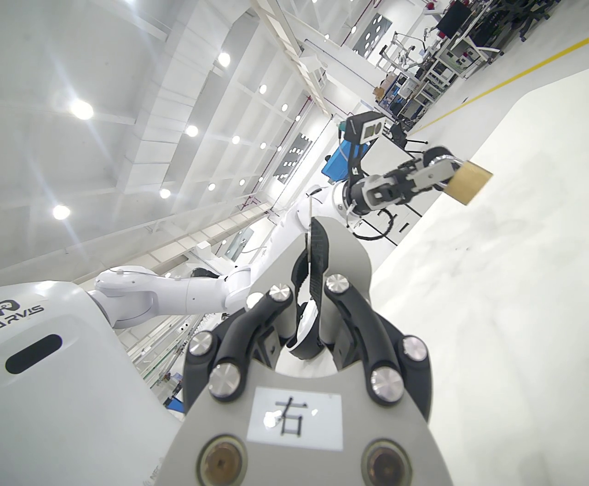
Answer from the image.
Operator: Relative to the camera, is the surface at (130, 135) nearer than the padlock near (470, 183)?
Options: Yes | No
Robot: No
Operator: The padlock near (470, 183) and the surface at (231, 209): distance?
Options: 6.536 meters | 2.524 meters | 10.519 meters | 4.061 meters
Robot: 6.536 meters
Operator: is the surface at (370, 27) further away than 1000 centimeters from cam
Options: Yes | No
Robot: No
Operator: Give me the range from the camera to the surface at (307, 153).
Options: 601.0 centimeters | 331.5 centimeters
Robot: 601.0 centimeters
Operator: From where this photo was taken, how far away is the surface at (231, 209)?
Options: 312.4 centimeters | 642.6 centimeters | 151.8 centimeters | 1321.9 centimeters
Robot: 642.6 centimeters
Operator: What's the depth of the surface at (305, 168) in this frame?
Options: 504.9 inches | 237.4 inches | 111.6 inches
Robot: 237.4 inches
